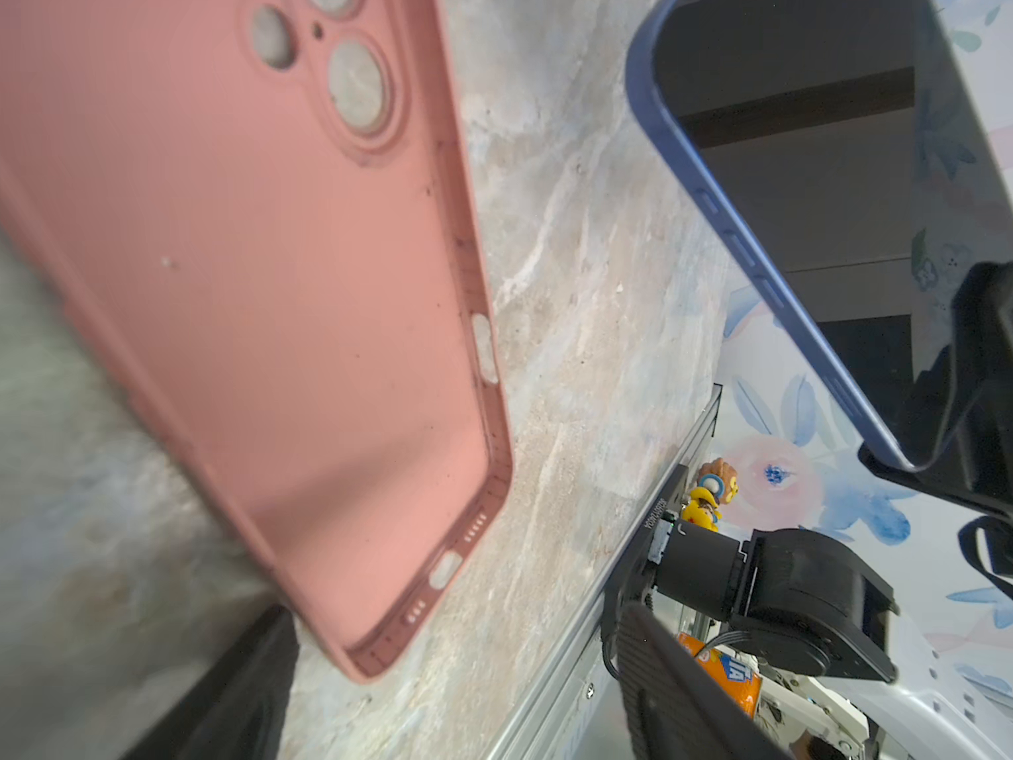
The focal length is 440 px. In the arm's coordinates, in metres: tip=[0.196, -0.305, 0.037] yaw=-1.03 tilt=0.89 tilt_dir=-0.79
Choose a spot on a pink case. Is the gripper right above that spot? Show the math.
Pink case: at (256, 248)
Going straight down, the gripper lands at: (361, 567)
Gap right in the picture ≈ -0.019 m
Gap up in the picture ≈ 0.073 m
Picture right, in the arm's axes = (cos(yaw), sin(yaw)) = (cos(-1.03), sin(-1.03)) = (0.515, -0.857)
Picture up, in the arm's axes = (-sin(yaw), cos(yaw)) = (0.857, 0.515)
Move = gap right * picture right + gap up * picture up = -0.019 * (0.515, -0.857) + 0.073 * (0.857, 0.515) = (0.053, 0.054) m
Target = tip + move = (0.196, -0.305) + (0.053, 0.054) = (0.249, -0.251) m
Distance to move = sqrt(0.053^2 + 0.054^2) = 0.076 m
Lined up (within 0.02 m)? 0.076 >= 0.02, so no
